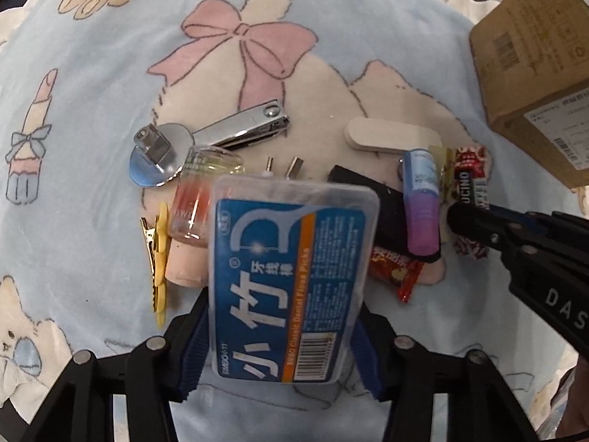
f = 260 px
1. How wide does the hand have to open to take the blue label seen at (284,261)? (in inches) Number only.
1.8
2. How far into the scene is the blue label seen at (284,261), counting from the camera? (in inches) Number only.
3.2
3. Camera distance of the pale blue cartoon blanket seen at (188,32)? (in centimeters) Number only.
12.9
